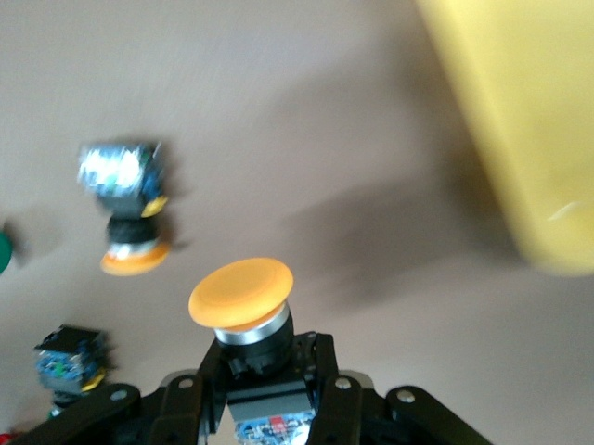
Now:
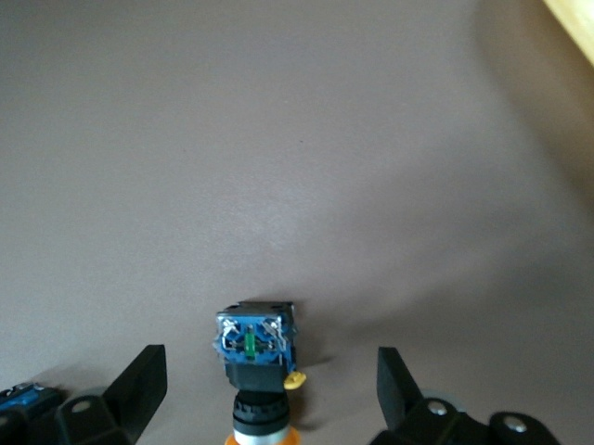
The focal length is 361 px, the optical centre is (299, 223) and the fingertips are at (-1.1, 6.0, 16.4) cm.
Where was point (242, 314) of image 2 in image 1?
[106, 153]
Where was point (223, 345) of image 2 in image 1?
[87, 180]
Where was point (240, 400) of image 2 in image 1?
[113, 220]
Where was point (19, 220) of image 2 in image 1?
out of view
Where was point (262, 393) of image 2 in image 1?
[127, 217]
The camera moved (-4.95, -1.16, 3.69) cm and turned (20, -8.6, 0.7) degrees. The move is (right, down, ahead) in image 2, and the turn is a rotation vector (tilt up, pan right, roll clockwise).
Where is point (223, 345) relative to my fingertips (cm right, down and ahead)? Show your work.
Match in image 1: (87, 180)
Lens distortion: small
Without the rotation = (87, 180) rotated by (-20, 8.6, -0.7) degrees = (152, 309)
Shift in x = 152 - 223 = -71 px
Pixels from centre = 152 - 299 = -147 px
Depth = (focal length · move right - pixels from centre · move ahead) / shift = (361 · (-4.95) - (-147) · 3.69) / (-71) = (-1786.95 - (-542.43)) / (-71) = -1244.52 / (-71) = 17.5 cm
Right of the camera = (x - centre x) · depth / focal length = (223 - 299) · 17.5 / 361 = -3.7 cm
Down from the camera = (y - centre y) · depth / focal length = (345 - 223) · 17.5 / 361 = 5.9 cm
From the fingertips = (right, down, depth) - fingertips = (-3.7, 5.9, 17.5) - (-1.1, 6.0, 16.4) = (-2.6, -0.1, 1.1) cm
If I closed now, would that point be between the fingertips? maybe
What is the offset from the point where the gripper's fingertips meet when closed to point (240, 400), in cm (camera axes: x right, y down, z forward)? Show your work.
Match in image 1: (113, 220)
Lens distortion: small
Without the rotation = (113, 220) rotated by (-20, 8.6, -0.7) degrees = (170, 349)
Shift in x = 170 - 240 = -70 px
Pixels from centre = 170 - 299 = -129 px
Depth = (focal length · move right - pixels from centre · move ahead) / shift = (361 · (-4.95) - (-129) · 3.69) / (-70) = (-1786.95 - (-476.01)) / (-70) = -1310.94 / (-70) = 18.7 cm
Right of the camera = (x - centre x) · depth / focal length = (240 - 299) · 18.7 / 361 = -3.1 cm
Down from the camera = (y - centre y) · depth / focal length = (400 - 223) · 18.7 / 361 = 9.2 cm
From the fingertips = (right, down, depth) - fingertips = (-3.1, 9.2, 18.7) - (-1.1, 6.0, 16.4) = (-2.0, 3.2, 2.3) cm
If I closed now, would that point be between the fingertips? no
